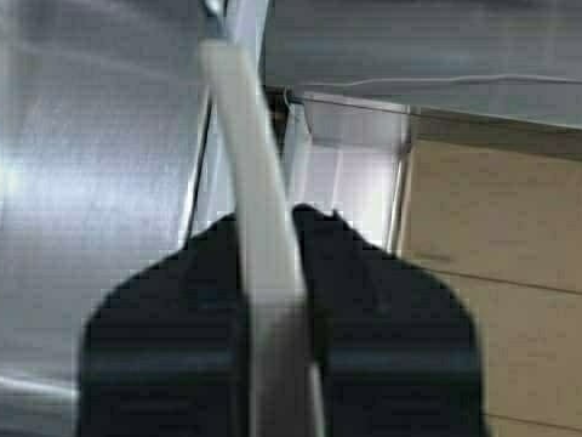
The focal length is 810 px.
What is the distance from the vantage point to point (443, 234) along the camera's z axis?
1.831 m

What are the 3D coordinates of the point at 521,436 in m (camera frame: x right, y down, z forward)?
(0.496, 0.468, 1.728)

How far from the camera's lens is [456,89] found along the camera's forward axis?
1.774m

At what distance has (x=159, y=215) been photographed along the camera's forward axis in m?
0.596

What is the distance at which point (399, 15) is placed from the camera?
5.990ft

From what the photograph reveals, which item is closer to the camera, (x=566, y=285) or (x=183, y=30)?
(x=183, y=30)

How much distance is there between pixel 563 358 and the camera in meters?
1.748

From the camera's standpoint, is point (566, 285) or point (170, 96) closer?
point (170, 96)

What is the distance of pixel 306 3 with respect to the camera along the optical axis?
73.53 inches

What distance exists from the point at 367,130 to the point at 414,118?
150mm

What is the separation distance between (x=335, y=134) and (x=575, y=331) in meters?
0.725

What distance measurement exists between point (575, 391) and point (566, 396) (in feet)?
0.070

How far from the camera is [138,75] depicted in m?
0.608

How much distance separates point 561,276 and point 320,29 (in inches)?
30.61

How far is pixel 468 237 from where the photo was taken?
1822mm

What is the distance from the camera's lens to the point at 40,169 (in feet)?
1.983

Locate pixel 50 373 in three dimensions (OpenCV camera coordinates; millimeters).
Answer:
(-172, 111, 579)

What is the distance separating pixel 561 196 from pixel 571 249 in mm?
123

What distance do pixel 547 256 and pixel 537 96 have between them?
0.356 metres

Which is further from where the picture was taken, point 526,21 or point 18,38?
point 526,21

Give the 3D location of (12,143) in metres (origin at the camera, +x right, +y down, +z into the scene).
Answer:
(-0.209, -0.056, 0.607)
